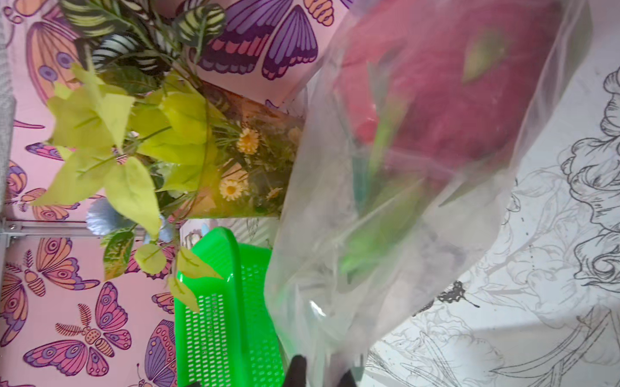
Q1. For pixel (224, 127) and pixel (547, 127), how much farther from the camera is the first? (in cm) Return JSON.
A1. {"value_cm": 11.1}

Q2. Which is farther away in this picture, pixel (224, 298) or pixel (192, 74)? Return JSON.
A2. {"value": "pixel (224, 298)"}

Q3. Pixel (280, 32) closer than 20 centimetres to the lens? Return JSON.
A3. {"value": false}

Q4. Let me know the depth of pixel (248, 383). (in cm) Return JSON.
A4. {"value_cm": 33.9}

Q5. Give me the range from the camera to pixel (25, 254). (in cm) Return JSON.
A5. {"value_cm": 73.7}

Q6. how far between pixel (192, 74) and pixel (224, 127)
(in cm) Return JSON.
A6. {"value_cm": 6.4}

